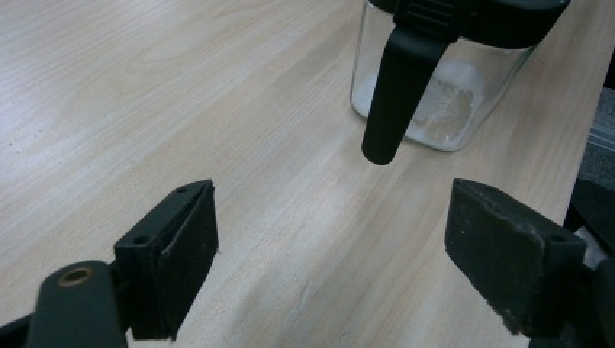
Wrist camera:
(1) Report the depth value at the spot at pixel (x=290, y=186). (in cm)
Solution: 15.9 cm
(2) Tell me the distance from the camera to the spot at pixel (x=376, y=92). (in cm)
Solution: 12.4 cm
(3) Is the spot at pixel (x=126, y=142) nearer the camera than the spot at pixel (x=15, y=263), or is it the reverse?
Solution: The spot at pixel (x=15, y=263)
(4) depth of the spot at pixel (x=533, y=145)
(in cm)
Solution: 17.7 cm
